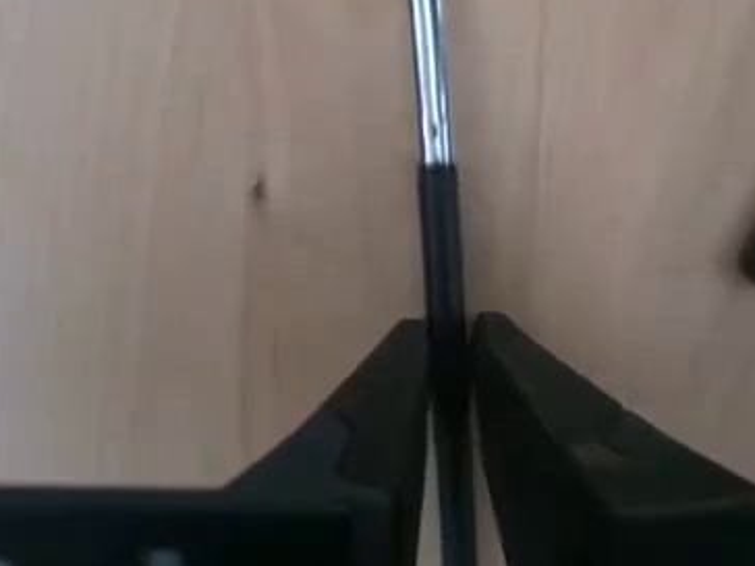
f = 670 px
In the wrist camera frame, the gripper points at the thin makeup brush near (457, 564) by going down.
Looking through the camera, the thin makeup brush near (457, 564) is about 0.10 m away.
